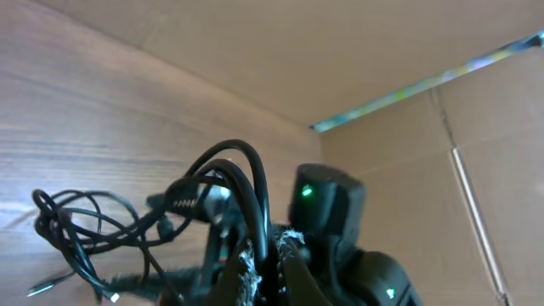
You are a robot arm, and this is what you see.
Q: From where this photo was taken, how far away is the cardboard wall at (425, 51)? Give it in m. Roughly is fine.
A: 0.75
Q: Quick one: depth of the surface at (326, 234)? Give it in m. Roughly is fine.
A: 0.27
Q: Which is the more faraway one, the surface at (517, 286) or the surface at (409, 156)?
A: surface at (409, 156)
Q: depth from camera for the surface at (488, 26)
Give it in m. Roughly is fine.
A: 0.68
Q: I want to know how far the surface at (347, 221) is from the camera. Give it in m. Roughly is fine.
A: 0.26
